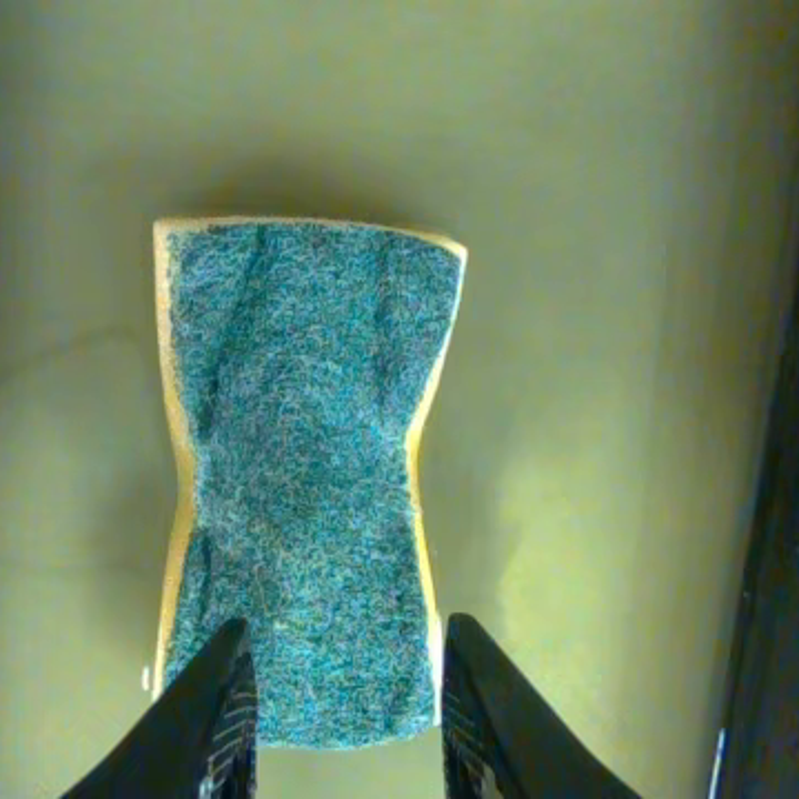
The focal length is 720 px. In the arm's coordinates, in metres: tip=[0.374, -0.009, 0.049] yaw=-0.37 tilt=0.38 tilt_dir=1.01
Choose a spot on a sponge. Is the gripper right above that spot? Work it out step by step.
Sponge: at (305, 302)
Spot straight below the gripper: (334, 581)
Gap right in the image ≈ -0.005 m
Gap up in the image ≈ 0.047 m
Image right, in the arm's axes = (cos(yaw), sin(yaw)) = (cos(-0.37), sin(-0.37)) = (0.932, -0.362)
Image up, in the arm's axes = (-sin(yaw), cos(yaw)) = (0.362, 0.932)
Move = gap right × image right + gap up × image up = -0.005 × (0.932, -0.362) + 0.047 × (0.362, 0.932) = (0.012, 0.046) m
New position = tip + move = (0.374, -0.009) + (0.012, 0.046) = (0.386, 0.037) m
Distance to move = √(0.012² + 0.046²) = 0.048 m
Lined up (within 0.02 m)? 0.048 ≥ 0.02, so no
